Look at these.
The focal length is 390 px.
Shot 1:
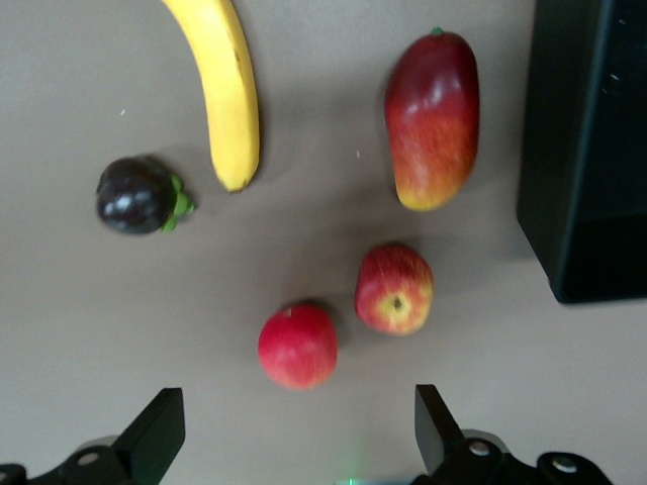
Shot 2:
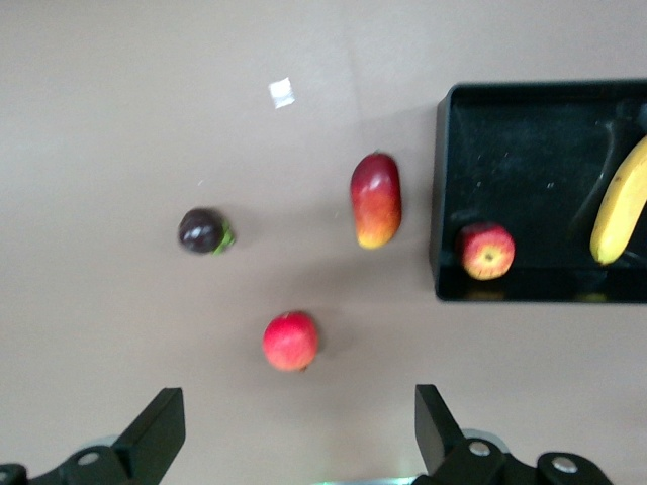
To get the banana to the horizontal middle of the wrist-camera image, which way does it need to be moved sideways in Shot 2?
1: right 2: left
2
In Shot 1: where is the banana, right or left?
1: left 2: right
1
